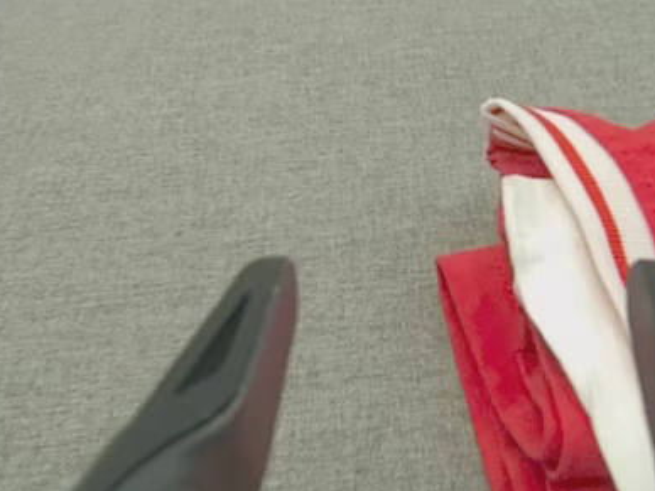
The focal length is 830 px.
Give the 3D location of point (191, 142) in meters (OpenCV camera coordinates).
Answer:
(-0.040, -0.032, 0.259)

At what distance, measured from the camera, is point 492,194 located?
0.721ft

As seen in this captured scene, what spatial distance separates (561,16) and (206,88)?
0.13 metres

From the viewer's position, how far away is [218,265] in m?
0.22

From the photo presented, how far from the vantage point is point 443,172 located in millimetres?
230

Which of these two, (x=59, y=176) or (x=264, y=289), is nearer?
(x=264, y=289)

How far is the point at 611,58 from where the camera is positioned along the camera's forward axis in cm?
26.2

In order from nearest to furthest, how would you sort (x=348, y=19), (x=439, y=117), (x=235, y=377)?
(x=235, y=377) < (x=439, y=117) < (x=348, y=19)

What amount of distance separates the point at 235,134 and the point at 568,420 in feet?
0.50

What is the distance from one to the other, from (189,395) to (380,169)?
16.0cm

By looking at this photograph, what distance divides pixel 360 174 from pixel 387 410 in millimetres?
81

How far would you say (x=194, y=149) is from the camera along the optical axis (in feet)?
0.84

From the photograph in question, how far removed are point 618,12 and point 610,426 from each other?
0.20 metres

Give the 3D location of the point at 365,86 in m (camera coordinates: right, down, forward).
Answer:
(0.014, -0.053, 0.269)

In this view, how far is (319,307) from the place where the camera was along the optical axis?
0.20 m

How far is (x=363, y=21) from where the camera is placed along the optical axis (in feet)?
1.01

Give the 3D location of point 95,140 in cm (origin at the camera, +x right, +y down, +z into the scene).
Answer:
(-7.1, -3.4, 26.8)

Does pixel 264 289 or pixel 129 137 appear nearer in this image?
pixel 264 289

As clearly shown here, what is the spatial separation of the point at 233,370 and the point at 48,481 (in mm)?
111

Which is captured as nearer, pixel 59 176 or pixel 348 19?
pixel 59 176

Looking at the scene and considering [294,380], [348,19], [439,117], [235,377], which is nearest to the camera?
[235,377]

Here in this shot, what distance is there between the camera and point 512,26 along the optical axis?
0.29m

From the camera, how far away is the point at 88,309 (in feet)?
0.70
